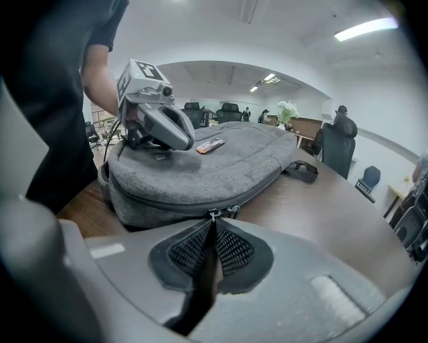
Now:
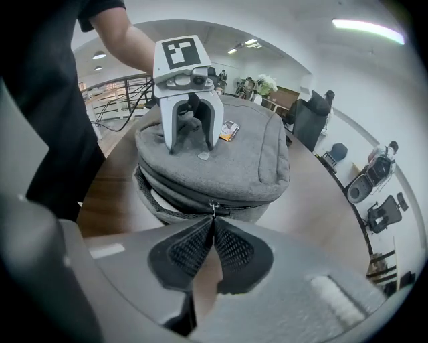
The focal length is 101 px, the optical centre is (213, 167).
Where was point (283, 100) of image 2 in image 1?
[307, 131]
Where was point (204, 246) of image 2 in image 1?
on the gripper
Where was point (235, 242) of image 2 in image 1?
on the gripper
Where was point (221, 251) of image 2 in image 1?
on the gripper
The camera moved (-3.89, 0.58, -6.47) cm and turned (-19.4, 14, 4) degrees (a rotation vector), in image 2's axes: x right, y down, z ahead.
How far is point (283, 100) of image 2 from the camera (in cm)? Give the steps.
In image 1: (307, 131)
Lens distortion: too large to triangulate
Depth by eye ≈ 275.9 cm
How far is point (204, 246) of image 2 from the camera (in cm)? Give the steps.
In image 1: it moves with the camera, so can't triangulate
Depth by eye ≈ 8.3 cm
